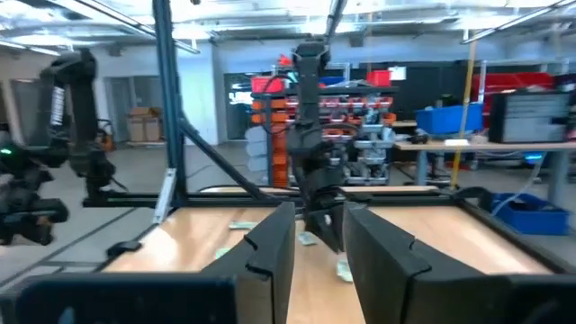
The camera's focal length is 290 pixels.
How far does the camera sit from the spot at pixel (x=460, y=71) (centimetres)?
380.9

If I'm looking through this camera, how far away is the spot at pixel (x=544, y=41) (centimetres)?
441.9

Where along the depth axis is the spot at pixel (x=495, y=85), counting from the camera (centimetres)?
358.5

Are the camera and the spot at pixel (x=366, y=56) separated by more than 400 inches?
No.

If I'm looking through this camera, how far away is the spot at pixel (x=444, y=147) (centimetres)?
206.7

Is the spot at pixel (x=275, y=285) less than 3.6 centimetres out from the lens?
No.

